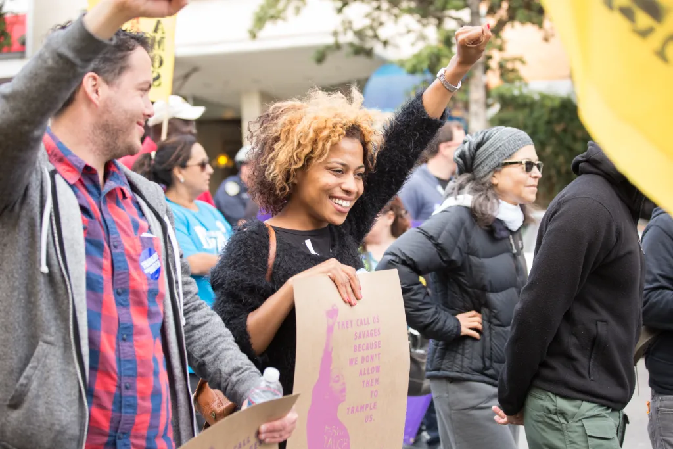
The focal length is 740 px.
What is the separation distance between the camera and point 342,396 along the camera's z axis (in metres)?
2.32

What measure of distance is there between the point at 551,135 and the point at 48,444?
14188 mm

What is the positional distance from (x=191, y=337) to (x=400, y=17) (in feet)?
35.2

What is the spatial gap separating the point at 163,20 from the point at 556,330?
4812 millimetres

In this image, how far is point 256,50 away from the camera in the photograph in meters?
15.0

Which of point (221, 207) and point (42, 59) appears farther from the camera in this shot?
point (221, 207)

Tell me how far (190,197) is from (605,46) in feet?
13.6

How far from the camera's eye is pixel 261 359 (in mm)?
2480

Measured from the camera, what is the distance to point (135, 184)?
7.14 ft

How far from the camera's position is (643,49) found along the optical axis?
40.9 inches

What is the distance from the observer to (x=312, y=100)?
8.95 ft

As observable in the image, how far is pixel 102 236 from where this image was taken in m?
1.92

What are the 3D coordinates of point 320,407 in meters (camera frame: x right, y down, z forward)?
(-0.05, 0.57, 2.27)

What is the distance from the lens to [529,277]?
2801 mm

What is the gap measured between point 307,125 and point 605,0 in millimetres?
1586

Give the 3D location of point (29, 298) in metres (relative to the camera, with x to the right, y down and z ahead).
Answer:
(-0.73, 0.18, 1.75)

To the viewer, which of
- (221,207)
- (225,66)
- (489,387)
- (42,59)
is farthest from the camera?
(225,66)

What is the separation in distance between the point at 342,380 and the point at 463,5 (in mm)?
9821

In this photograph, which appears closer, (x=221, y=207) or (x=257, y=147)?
(x=257, y=147)

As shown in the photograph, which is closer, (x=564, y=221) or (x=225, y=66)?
(x=564, y=221)

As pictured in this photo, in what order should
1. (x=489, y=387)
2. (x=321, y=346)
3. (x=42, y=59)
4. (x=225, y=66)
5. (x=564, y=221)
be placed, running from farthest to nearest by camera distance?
1. (x=225, y=66)
2. (x=489, y=387)
3. (x=564, y=221)
4. (x=321, y=346)
5. (x=42, y=59)

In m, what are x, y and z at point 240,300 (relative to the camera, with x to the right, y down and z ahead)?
(-0.31, 0.25, 2.42)

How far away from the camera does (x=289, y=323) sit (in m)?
2.44
